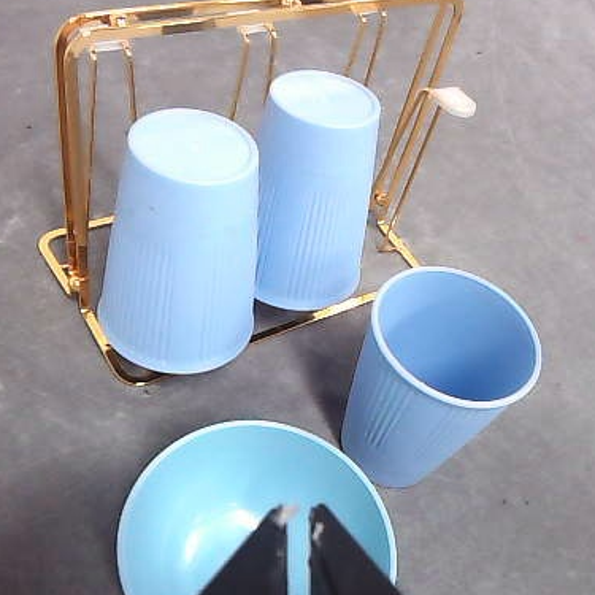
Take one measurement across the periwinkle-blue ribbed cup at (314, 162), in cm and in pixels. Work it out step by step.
Real size ≈ 12.5 cm
Edges: (300, 308), (324, 71)
Size in pixels = √((324 − 300)² + (308 − 71)²) = 238 px
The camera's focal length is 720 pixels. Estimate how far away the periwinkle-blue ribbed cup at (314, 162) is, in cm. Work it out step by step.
Distance from the camera = focal length × real size / size in pixels = 720 × 12.5 / 238 = 37.8 cm
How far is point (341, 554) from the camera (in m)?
0.102
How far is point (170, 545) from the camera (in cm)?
33.6
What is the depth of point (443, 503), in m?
0.407
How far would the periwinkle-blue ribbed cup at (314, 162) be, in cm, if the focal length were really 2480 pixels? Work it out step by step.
Distance from the camera = focal length × real size / size in pixels = 2480 × 12.5 / 238 = 130.3 cm
